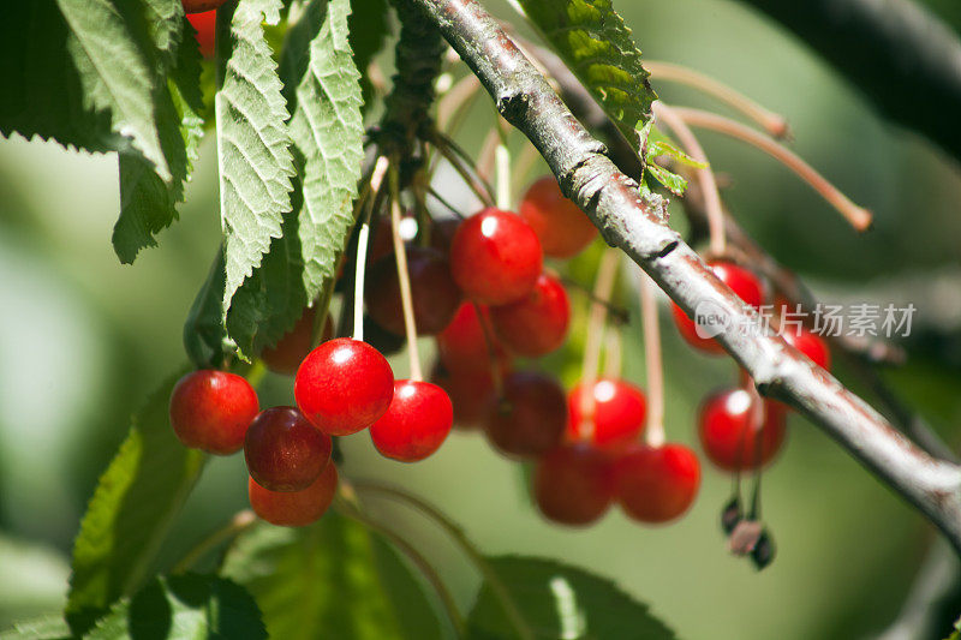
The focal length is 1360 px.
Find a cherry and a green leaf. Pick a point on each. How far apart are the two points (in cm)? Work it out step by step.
Cherry: at (344, 386), depth ≈ 22.9 cm
Green leaf: at (131, 512), depth ≈ 29.8 cm
Difference in the image plane ≈ 6.2 cm
Depth difference = 29.8 - 22.9 = 6.9 cm
Distance = sqrt(difference in the image plane^2 + depth difference^2) = sqrt(6.2^2 + 6.9^2) = 9.3 cm
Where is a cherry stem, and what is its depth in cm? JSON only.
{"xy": [404, 277], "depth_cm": 25.0}
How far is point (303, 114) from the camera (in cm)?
24.4
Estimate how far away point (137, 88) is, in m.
0.211
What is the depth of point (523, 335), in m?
0.288
